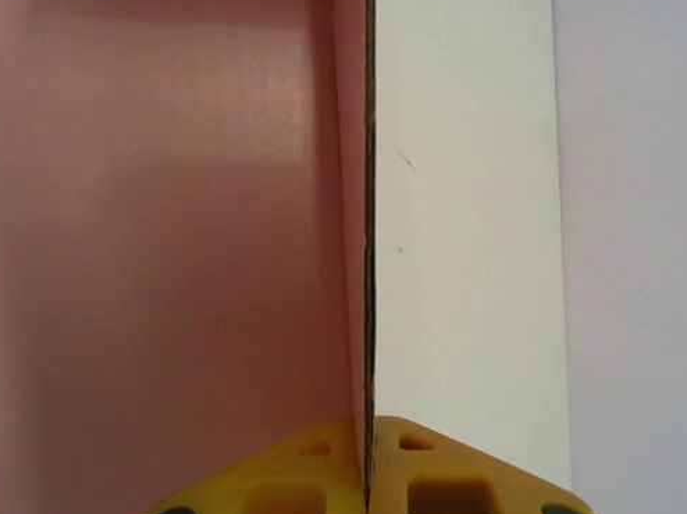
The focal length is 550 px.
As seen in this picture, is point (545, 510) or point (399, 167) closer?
point (545, 510)

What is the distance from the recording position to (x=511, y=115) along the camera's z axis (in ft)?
1.043

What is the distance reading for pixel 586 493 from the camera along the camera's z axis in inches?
18.01

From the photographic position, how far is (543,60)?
36.8cm

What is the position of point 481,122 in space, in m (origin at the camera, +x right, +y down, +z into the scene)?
(0.074, -0.071, 0.285)

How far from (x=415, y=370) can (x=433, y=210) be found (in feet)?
0.235

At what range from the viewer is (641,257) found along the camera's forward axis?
0.398 metres

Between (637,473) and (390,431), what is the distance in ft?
1.437

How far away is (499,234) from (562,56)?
18.5 centimetres

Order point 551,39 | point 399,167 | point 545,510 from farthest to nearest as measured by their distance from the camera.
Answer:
1. point 551,39
2. point 399,167
3. point 545,510

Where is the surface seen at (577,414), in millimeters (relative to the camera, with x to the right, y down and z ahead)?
(196, 132, 448)

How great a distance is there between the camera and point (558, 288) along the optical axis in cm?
40.8

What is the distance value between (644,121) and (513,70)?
0.429ft

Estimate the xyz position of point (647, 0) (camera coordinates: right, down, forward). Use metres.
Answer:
(0.213, -0.180, 0.365)

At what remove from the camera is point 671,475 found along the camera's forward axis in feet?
1.356

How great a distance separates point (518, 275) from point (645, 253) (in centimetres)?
13.2

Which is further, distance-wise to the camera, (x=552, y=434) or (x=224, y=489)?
(x=552, y=434)

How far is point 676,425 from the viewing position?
0.404 m

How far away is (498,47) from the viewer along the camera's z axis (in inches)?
11.84

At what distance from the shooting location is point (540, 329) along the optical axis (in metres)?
0.377

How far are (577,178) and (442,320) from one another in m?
0.226

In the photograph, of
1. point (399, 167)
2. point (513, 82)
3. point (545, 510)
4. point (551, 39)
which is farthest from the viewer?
point (551, 39)

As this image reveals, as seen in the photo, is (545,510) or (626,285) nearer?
(545,510)
